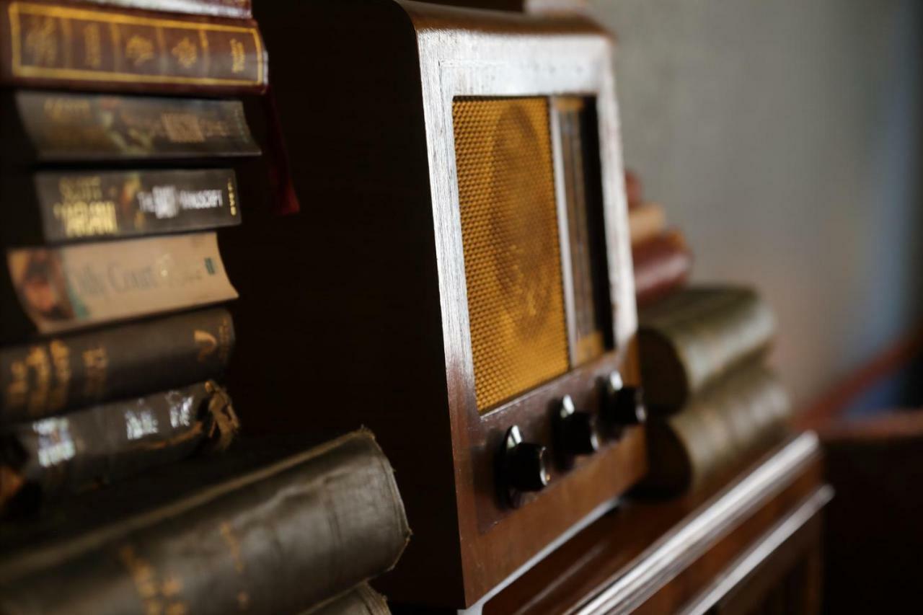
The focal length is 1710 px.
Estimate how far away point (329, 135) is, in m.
1.040
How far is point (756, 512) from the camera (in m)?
1.384
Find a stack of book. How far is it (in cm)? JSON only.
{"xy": [699, 364], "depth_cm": 134.5}
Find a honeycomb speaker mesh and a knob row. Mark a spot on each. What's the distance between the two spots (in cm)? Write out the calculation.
Honeycomb speaker mesh: pixel (510, 245), depth ~ 111.5 cm
Knob row: pixel (567, 437), depth ~ 113.2 cm
Offset in the image plane ~ 13.2 cm
Depth offset = 113.2 - 111.5 = 1.7 cm
Straight-line distance = sqrt(offset in the image plane**2 + depth offset**2) = sqrt(13.2**2 + 1.7**2) = 13.3 cm
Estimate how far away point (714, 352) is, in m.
1.386
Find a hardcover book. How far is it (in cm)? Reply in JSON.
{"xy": [124, 127], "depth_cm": 87.0}
